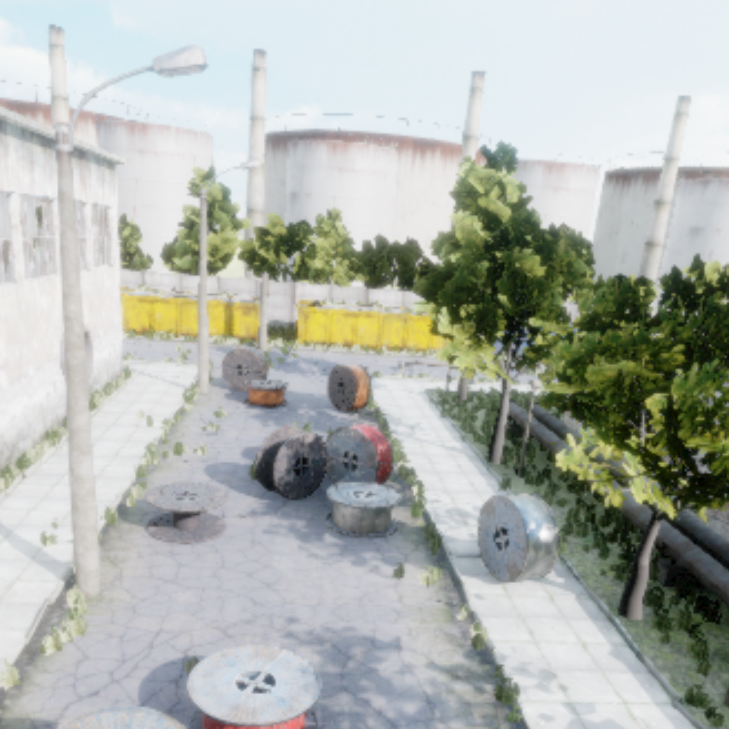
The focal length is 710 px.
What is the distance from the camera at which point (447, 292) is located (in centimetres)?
2314

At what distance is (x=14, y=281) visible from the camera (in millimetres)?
22762

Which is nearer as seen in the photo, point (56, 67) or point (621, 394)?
point (621, 394)

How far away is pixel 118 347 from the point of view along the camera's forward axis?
35.7 metres

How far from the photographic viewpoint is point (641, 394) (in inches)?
484

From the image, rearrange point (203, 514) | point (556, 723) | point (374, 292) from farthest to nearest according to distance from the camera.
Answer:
point (374, 292) > point (203, 514) > point (556, 723)

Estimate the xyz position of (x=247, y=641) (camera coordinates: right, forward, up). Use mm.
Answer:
(-2279, 13083, -5403)

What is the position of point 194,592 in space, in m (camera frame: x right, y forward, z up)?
(-3.72, 14.84, -5.00)

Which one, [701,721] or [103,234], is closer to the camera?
[701,721]

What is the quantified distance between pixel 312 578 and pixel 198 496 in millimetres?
4189

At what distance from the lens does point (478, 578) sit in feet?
54.6

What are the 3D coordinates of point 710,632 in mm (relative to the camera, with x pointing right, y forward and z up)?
(7599, 14929, -5906)

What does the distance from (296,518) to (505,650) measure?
7.72 meters

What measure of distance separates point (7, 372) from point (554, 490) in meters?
17.5

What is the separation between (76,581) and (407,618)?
7.04 meters

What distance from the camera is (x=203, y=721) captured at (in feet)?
33.6

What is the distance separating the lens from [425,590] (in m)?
15.8

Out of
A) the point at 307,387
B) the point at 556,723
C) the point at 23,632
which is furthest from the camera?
the point at 307,387

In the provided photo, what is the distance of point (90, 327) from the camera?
30.6 m

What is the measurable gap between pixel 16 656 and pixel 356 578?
737 cm

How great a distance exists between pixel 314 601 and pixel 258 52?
7915 cm

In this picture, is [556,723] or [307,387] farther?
[307,387]

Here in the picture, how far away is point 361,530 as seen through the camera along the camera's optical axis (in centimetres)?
1867
